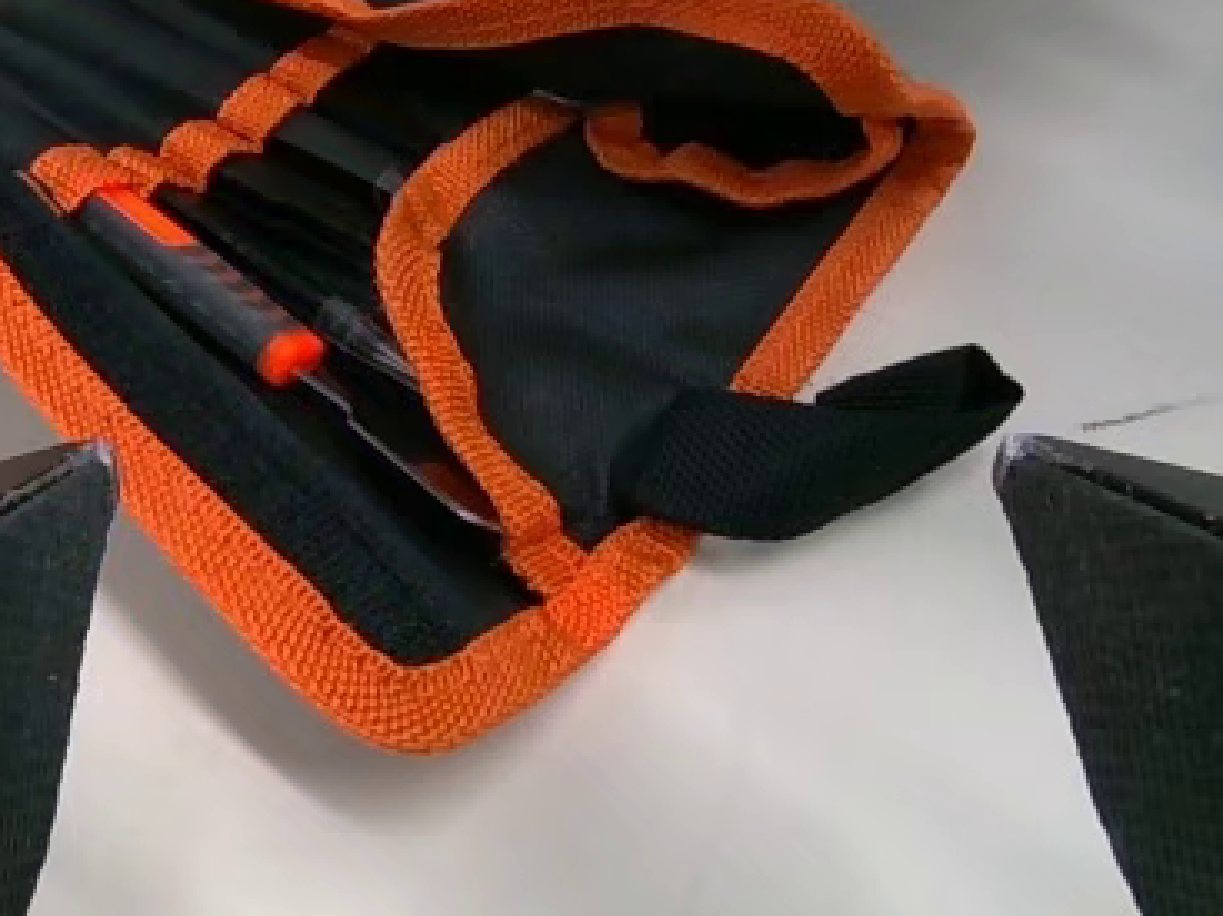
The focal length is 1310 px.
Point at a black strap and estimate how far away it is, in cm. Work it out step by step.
Pixel: (728, 464)
Opposite edges: (618, 484), (1002, 421)
Size in pixels = √((1002 - 618)² + (484 - 421)²) = 389 px
True size ≈ 5.4 cm
Depth = focal length · true size / size in pixels = 1310 · 5.4 / 389 = 18.2 cm
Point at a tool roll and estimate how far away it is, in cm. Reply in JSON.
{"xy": [438, 248], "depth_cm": 19.2}
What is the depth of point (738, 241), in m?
0.20
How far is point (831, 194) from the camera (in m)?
0.20
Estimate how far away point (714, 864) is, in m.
0.14
